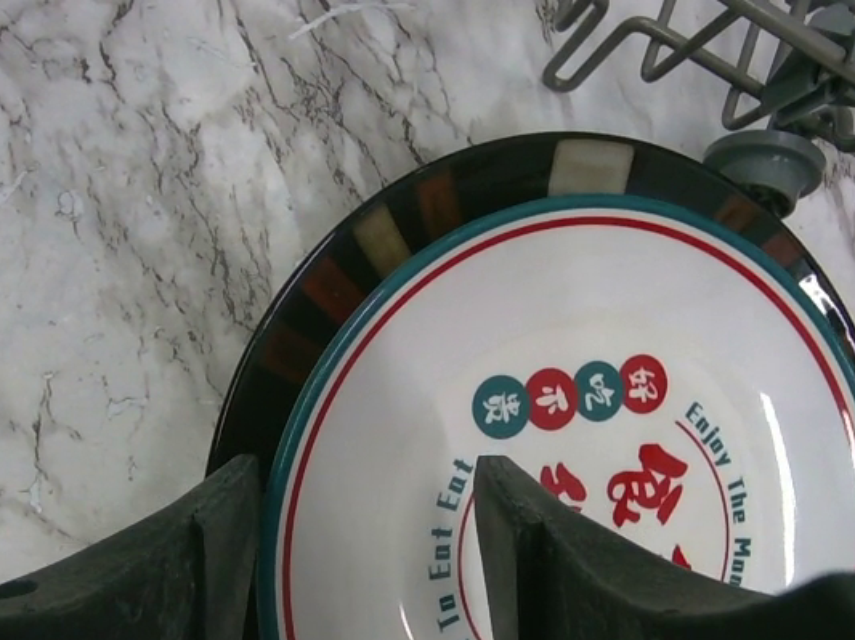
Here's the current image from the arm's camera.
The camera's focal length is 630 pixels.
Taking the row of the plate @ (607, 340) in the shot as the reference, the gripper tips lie below it.
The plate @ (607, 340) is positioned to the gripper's right.
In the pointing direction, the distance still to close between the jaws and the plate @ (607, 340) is 1.8 in.
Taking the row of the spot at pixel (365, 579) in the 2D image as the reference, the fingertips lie above it.
